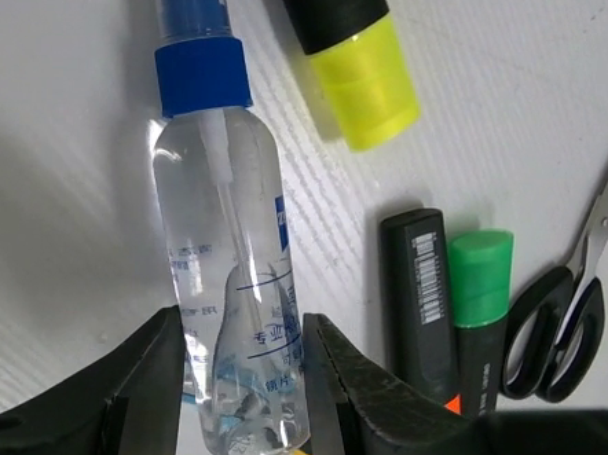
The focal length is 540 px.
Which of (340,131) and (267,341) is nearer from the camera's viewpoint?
(267,341)

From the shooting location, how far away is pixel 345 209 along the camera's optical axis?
7.10 inches

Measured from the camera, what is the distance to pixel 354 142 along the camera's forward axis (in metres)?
0.165

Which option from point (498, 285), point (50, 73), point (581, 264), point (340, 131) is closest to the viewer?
point (50, 73)

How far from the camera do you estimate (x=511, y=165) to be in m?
0.211

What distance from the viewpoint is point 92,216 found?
5.59 inches

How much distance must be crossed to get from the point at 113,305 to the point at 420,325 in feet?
0.343

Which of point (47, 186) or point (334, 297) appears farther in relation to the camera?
point (334, 297)

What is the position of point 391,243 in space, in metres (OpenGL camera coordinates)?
(0.029, -0.006, -0.183)

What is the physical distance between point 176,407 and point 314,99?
9.6 centimetres

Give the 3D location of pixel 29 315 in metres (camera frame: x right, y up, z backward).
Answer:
(-0.075, -0.024, -0.140)

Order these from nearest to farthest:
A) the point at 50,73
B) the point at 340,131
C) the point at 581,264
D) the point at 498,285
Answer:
the point at 50,73 → the point at 340,131 → the point at 498,285 → the point at 581,264

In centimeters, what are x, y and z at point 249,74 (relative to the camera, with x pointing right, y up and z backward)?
(-1.5, 4.3, -15.3)

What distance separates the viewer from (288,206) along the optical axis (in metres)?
0.169

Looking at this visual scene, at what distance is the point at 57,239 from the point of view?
5.47 inches

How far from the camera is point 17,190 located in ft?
0.431

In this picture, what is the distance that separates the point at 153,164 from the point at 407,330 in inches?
4.23

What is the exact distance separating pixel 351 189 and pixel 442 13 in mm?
62

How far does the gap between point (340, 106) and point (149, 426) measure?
0.104 m

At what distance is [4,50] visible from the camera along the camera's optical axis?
123 millimetres

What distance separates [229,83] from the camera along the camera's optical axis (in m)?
0.127

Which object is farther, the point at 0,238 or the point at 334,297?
the point at 334,297
